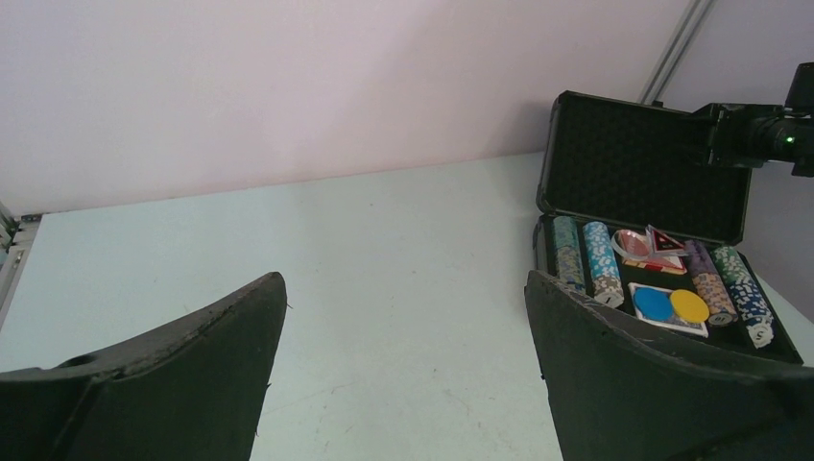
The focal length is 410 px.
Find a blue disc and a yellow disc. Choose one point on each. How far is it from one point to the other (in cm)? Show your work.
Blue disc: pixel (651, 300), depth ~ 55.8 cm
Yellow disc: pixel (690, 307), depth ~ 55.4 cm
Offset across the image ~ 5.2 cm
Depth offset = 55.8 - 55.4 = 0.4 cm
Straight-line distance = sqrt(offset across the image**2 + depth offset**2) = sqrt(5.2**2 + 0.4**2) = 5.2 cm
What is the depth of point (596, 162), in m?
0.680
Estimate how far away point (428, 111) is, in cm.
73.5
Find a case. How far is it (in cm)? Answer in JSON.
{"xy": [620, 180], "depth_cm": 67.6}
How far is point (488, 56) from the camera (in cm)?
69.1
